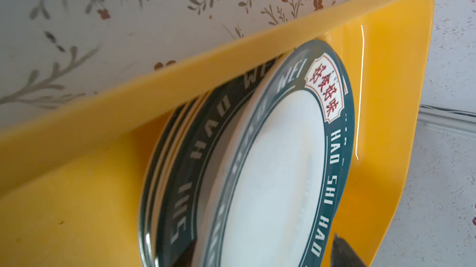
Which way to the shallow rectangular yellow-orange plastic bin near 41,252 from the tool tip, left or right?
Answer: Left.
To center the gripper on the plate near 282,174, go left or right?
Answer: Right.
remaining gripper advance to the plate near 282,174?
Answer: 6.2 cm.
